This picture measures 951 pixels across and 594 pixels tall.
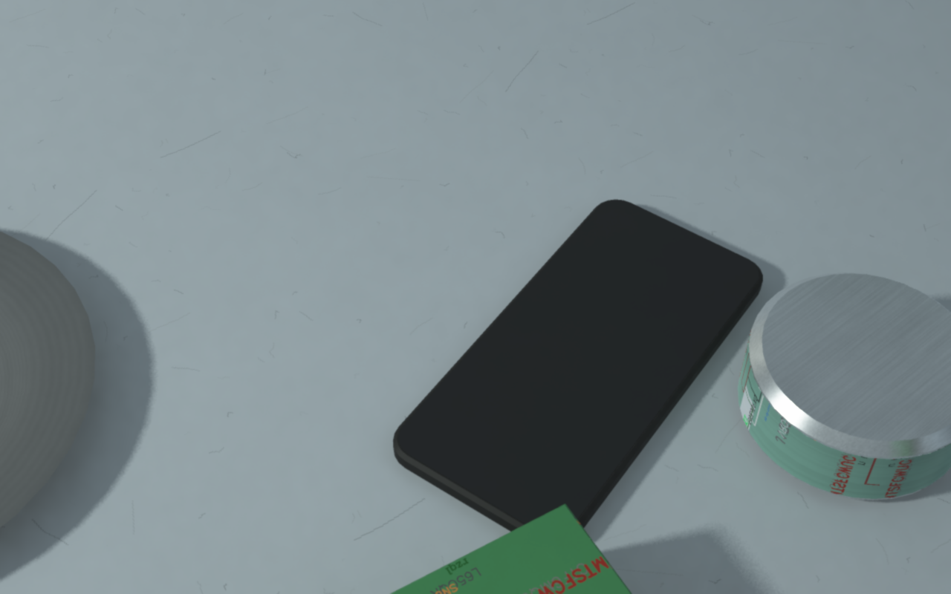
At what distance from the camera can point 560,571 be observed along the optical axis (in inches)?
17.53

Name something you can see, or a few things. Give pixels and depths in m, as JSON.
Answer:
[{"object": "phone", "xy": [579, 368], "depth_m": 0.535}]

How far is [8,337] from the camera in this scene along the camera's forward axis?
54.2cm

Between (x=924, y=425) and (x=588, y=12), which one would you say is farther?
(x=588, y=12)

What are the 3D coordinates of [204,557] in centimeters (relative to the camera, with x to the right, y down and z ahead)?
(-9.4, 9.1, 48.9)

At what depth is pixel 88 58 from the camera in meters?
0.663

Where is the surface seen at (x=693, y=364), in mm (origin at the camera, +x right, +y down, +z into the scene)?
(83, 26, 537)

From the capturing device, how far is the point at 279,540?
19.45 inches

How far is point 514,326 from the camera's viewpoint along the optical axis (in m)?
0.548

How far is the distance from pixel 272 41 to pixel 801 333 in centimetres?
30.0

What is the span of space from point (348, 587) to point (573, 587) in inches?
3.35

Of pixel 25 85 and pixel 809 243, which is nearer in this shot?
pixel 809 243

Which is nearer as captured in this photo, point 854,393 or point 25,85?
point 854,393

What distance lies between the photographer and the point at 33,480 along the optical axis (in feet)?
1.616

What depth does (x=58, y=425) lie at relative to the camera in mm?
509

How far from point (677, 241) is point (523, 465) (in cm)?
12.9

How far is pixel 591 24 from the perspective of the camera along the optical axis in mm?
684

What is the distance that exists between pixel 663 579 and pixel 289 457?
0.142m
